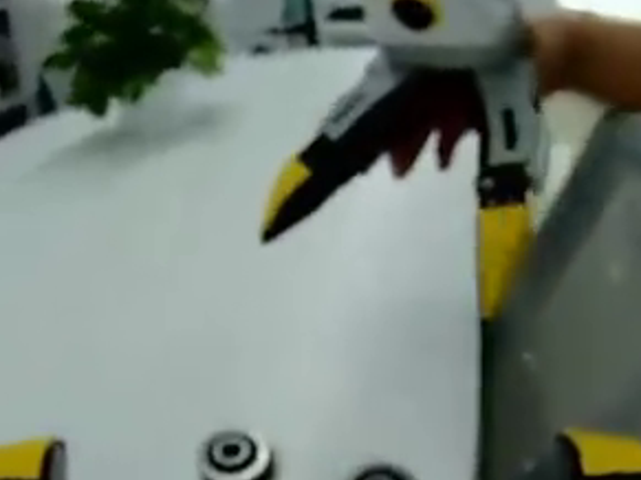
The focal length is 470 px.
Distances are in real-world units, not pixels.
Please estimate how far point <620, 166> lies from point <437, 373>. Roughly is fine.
8 in
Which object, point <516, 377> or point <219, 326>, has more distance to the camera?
point <219, 326>
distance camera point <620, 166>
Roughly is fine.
11 in
